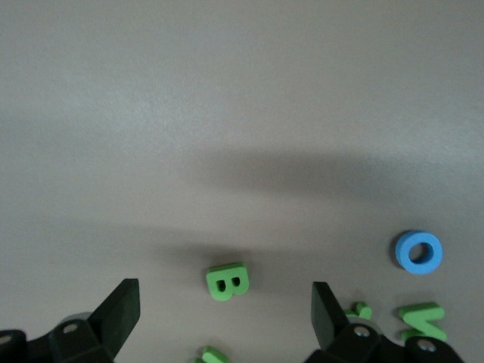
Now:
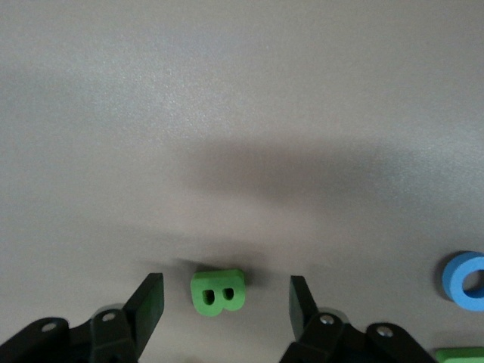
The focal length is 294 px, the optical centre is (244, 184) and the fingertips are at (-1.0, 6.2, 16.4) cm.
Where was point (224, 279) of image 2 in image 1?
[232, 270]
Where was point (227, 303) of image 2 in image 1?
[235, 289]
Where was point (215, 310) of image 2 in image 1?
[226, 295]
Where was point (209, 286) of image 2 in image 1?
[221, 277]
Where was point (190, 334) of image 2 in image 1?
[209, 317]
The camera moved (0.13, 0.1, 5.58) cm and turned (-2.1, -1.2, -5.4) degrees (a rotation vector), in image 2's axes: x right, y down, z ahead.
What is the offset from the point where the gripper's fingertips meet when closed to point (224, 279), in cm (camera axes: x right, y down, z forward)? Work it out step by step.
Same point in image 1: (232, 270)
Lens distortion: small
Without the rotation = (232, 270) rotated by (2.1, 1.2, 5.4) degrees = (231, 257)
Parallax in y = 257 - 279 = -22 px
Pixels from centre = 257 - 184 = 73 px
Depth = (focal length * move down - pixels from centre * move ahead) / parallax = (294 * 0.1 - 73 * 5.58) / (-22) = (29.4 - 407.34) / (-22) = -377.94 / (-22) = 17.2 cm
Right of the camera = (x - centre x) * depth / focal length = (224 - 244) * 17.2 / 294 = -1.2 cm
Down from the camera = (y - centre y) * depth / focal length = (279 - 184) * 17.2 / 294 = 5.6 cm
From the fingertips = (right, down, depth) - fingertips = (-1.2, 5.6, 17.2) - (-1.0, 6.2, 16.4) = (-0.2, -0.6, 0.8) cm
Between the fingers? maybe
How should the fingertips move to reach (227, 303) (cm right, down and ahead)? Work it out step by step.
Same point in image 1: (235, 289)
Lens distortion: small
Without the rotation = (235, 289) rotated by (2.1, 1.2, 5.4) degrees = (232, 276)
Parallax in y = 276 - 303 = -27 px
Pixels from centre = 276 - 184 = 92 px
Depth = (focal length * move down - pixels from centre * move ahead) / parallax = (294 * 0.1 - 92 * 5.58) / (-27) = (29.4 - 513.36) / (-27) = -483.96 / (-27) = 17.9 cm
Right of the camera = (x - centre x) * depth / focal length = (227 - 244) * 17.9 / 294 = -1.0 cm
Down from the camera = (y - centre y) * depth / focal length = (303 - 184) * 17.9 / 294 = 7.2 cm
From the fingertips = (right, down, depth) - fingertips = (-1.0, 7.2, 17.9) - (-1.0, 6.2, 16.4) = (0.0, 1.0, 1.5) cm
Between the fingers? maybe
